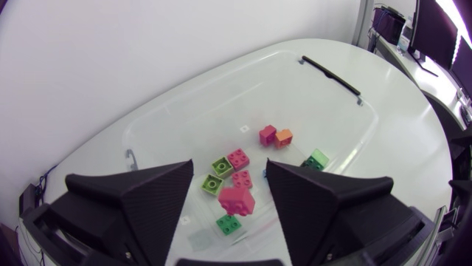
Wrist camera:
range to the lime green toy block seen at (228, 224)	24 cm.
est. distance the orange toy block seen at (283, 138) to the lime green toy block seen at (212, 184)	16 cm.
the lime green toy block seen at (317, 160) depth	24 cm.
